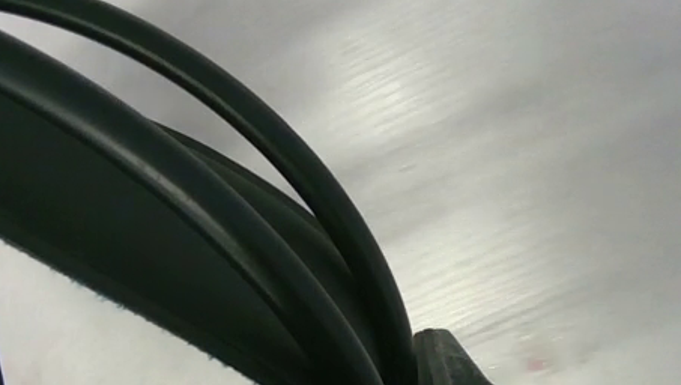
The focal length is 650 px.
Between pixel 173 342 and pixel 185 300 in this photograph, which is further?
pixel 173 342

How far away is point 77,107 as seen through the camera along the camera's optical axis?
3.15 inches

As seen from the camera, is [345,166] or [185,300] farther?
[345,166]

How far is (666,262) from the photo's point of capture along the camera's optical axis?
24.8 centimetres

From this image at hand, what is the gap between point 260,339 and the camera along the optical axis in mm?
81

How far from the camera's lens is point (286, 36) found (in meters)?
0.270

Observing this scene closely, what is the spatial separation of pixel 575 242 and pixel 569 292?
0.071 feet

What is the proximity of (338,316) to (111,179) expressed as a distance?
0.033m

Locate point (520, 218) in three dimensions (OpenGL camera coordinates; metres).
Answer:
(0.074, -0.011, -0.260)

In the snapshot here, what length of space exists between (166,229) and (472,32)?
0.192 m

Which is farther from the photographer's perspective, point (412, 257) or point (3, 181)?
point (412, 257)

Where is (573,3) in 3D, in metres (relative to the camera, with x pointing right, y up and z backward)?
(0.086, 0.069, -0.238)

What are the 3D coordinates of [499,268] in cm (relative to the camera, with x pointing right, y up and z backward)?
(6.7, -3.2, -26.7)

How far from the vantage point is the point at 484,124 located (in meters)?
0.256

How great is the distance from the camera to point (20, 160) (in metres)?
0.084

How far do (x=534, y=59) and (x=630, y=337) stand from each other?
0.121 metres

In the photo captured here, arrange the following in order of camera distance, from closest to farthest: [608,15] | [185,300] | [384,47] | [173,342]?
[185,300] < [608,15] < [384,47] < [173,342]

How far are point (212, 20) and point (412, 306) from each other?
14.4 centimetres

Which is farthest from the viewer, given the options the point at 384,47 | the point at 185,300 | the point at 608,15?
the point at 384,47

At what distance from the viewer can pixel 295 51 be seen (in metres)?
0.270

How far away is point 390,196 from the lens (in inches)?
10.73

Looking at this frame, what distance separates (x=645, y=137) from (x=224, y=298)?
208 mm

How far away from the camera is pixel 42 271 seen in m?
0.327
